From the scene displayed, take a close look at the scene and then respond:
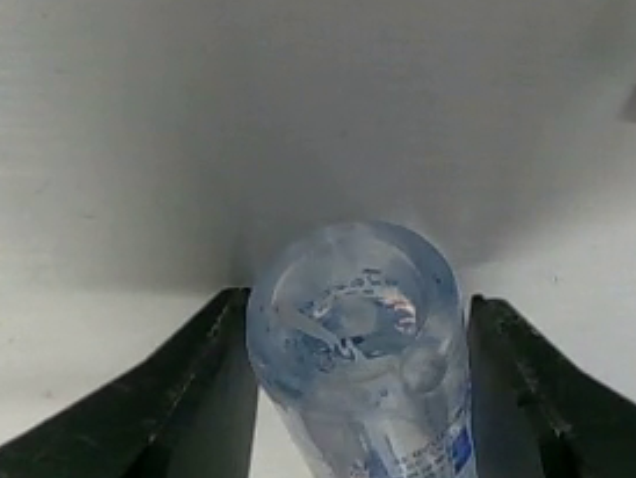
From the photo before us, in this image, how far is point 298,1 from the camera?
0.352ft

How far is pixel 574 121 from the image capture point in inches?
5.21

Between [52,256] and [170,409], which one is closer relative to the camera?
[170,409]

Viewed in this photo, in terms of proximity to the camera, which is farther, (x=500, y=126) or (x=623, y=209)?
(x=623, y=209)

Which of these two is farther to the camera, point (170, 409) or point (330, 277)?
point (330, 277)

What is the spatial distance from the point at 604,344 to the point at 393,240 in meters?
0.07

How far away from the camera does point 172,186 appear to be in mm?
128

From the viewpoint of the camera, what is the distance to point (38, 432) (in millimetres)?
91

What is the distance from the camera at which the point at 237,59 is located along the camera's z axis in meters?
0.11

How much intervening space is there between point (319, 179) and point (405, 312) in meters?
0.02

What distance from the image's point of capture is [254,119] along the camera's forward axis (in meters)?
0.12

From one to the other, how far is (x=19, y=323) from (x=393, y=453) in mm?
62

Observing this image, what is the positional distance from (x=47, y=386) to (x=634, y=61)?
110mm

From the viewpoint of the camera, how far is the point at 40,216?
0.422ft

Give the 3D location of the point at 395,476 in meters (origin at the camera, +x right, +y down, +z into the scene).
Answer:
(0.013, 0.038, 0.149)

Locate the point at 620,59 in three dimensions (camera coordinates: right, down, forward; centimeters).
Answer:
(4.2, -2.5, 12.4)

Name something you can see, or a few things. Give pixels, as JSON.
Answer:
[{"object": "clear tube", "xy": [370, 374]}]

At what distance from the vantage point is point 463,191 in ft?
0.46
